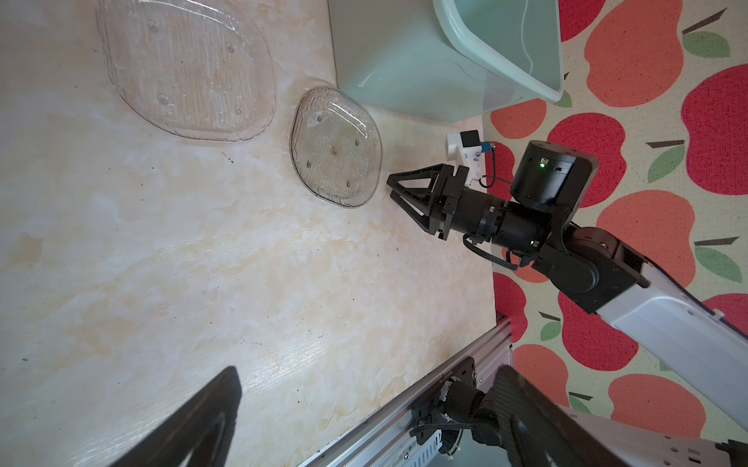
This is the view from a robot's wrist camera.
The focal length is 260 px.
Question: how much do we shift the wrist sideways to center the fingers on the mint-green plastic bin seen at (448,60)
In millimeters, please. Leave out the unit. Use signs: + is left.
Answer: -92

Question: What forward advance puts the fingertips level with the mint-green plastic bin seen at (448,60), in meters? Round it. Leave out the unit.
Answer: 0.27

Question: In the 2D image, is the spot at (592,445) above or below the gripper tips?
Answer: below

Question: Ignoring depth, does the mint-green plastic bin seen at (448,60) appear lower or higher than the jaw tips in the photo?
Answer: higher

